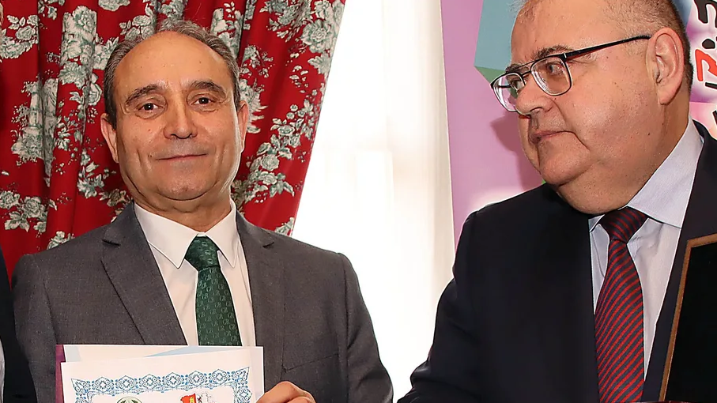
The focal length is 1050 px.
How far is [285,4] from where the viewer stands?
3466mm

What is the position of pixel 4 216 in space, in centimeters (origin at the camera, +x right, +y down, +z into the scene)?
(-112, 4, 323)

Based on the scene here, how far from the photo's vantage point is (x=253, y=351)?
194 cm

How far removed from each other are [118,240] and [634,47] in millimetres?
1189

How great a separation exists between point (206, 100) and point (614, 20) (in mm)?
939

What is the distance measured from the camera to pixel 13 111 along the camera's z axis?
326 centimetres

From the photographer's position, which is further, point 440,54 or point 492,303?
point 440,54

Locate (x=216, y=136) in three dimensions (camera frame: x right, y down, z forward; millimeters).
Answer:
(-336, -153, 2454)

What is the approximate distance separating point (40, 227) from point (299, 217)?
0.86 m

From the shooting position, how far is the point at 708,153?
214cm

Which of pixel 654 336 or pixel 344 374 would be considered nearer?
pixel 654 336

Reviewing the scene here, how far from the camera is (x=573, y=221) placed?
2237 mm

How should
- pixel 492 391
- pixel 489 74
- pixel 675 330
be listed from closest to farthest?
1. pixel 675 330
2. pixel 492 391
3. pixel 489 74

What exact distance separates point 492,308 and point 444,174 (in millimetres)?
1451

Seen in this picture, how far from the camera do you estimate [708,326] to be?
175cm

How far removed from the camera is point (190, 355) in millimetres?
1904

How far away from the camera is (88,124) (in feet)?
10.8

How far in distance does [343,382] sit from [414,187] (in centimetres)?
128

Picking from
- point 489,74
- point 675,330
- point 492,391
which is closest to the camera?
point 675,330

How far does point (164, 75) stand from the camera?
8.11ft

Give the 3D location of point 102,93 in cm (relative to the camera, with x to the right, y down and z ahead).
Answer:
(-76, -32, 305)

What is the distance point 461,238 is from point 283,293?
0.43m
